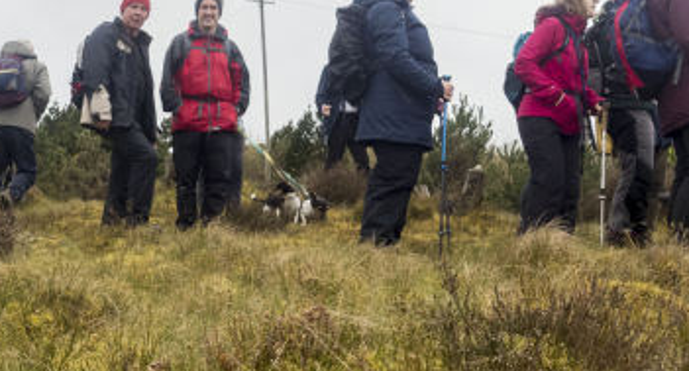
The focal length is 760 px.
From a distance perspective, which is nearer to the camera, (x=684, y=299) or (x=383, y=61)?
(x=684, y=299)

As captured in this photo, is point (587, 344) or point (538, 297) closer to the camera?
point (587, 344)

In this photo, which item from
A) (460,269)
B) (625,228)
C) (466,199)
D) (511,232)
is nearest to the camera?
(460,269)

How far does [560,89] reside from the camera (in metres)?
5.80

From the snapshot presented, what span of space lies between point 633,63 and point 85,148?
10.3 metres

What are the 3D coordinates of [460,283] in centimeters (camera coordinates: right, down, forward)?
(58, 51, 397)

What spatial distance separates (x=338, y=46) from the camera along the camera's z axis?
570 centimetres

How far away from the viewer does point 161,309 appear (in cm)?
345

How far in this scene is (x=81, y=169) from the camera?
13.2 meters

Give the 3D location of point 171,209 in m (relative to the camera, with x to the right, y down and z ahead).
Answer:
(-2.41, 0.33, 10.40)

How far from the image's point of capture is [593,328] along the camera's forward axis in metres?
2.73

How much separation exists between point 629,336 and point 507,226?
727 centimetres

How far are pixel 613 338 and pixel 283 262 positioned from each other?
2282mm

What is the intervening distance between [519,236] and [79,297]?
3.42 m

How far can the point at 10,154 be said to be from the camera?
7.66 m

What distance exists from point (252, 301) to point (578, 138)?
3.62 m

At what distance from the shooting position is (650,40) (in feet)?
19.6

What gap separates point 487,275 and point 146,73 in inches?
161

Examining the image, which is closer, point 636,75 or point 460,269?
point 460,269

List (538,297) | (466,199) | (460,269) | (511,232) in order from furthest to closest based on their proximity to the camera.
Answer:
(466,199)
(511,232)
(460,269)
(538,297)

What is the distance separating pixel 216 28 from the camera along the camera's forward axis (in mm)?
7007

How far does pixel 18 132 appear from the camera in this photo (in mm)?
7531

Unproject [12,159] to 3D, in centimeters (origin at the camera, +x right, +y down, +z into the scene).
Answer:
(-347, -27, 770)
